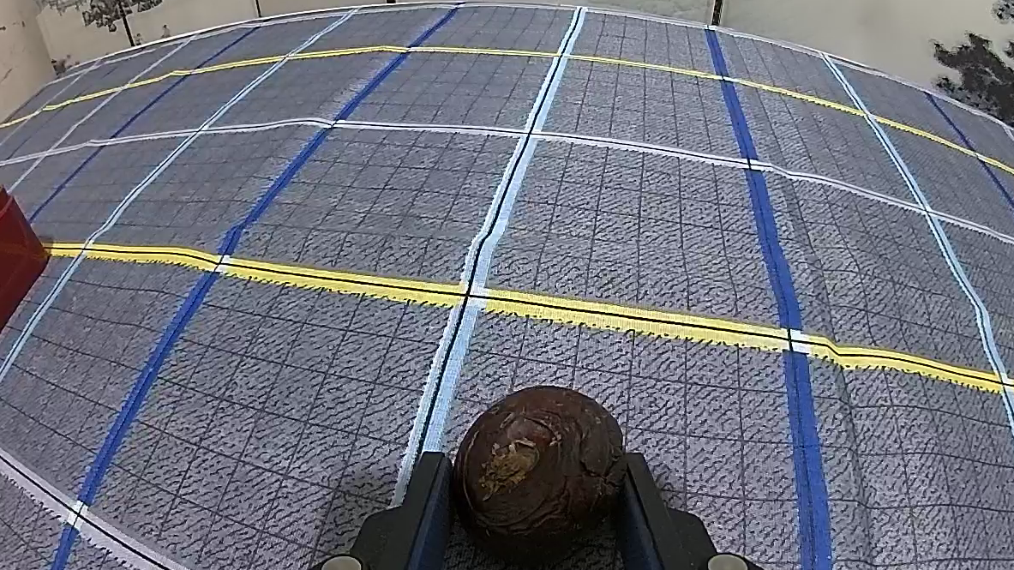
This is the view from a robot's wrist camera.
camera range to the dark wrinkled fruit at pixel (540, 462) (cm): 10.1
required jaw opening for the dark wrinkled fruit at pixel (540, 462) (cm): 3.8
